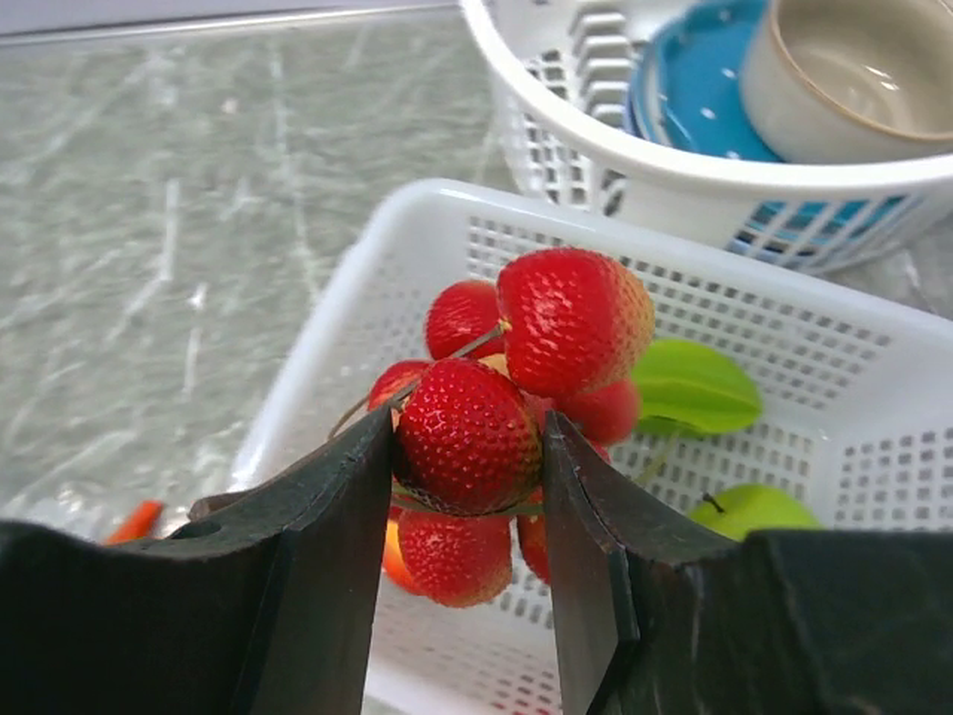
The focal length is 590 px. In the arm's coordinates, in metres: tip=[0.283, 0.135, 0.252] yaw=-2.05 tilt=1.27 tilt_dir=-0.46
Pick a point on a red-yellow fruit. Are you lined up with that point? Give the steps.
Red-yellow fruit: at (468, 458)
Going straight down, the gripper lands at: (466, 427)
Offset right in the picture ≈ 0.003 m
Offset up in the picture ≈ -0.012 m
Picture right, in the arm's axes = (cos(yaw), sin(yaw)) = (cos(-2.05), sin(-2.05)) = (-0.461, -0.887)
Picture up, in the arm's axes = (-sin(yaw), cos(yaw)) = (0.887, -0.461)
Move = offset right · picture right + offset up · picture up = 0.003 · (-0.461, -0.887) + (-0.012) · (0.887, -0.461) = (-0.012, 0.003) m
Goal = tip + move = (0.283, 0.135) + (-0.012, 0.003) = (0.271, 0.138) m
Length of the move = √((-0.012)² + 0.003²) = 0.012 m
Lined up (within 0.02 m)? 0.012 < 0.02, so yes
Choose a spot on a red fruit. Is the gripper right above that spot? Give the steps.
Red fruit: at (577, 313)
Going straight down, the gripper lands at: (466, 427)
Offset right in the picture ≈ 0.027 m
Offset up in the picture ≈ 0.021 m
Picture right, in the arm's axes = (cos(yaw), sin(yaw)) = (cos(-2.05), sin(-2.05)) = (-0.461, -0.887)
Picture up, in the arm's axes = (-sin(yaw), cos(yaw)) = (0.887, -0.461)
Move = offset right · picture right + offset up · picture up = 0.027 · (-0.461, -0.887) + 0.021 · (0.887, -0.461) = (0.006, -0.034) m
Goal = tip + move = (0.283, 0.135) + (0.006, -0.034) = (0.289, 0.101) m
Length of the move = √(0.006² + (-0.034)²) = 0.035 m
Lined up (within 0.02 m)? 0.035 ≥ 0.02, so no
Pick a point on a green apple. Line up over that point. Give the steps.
Green apple: at (746, 507)
Going straight down, the gripper lands at: (466, 427)
Offset right in the picture ≈ 0.127 m
Offset up in the picture ≈ 0.004 m
Picture right, in the arm's axes = (cos(yaw), sin(yaw)) = (cos(-2.05), sin(-2.05)) = (-0.461, -0.887)
Picture up, in the arm's axes = (-sin(yaw), cos(yaw)) = (0.887, -0.461)
Move = offset right · picture right + offset up · picture up = 0.127 · (-0.461, -0.887) + 0.004 · (0.887, -0.461) = (-0.055, -0.114) m
Goal = tip + move = (0.283, 0.135) + (-0.055, -0.114) = (0.228, 0.021) m
Length of the move = √((-0.055)² + (-0.114)²) = 0.127 m
Lined up to begin with (within 0.02 m)? 0.127 ≥ 0.02, so no
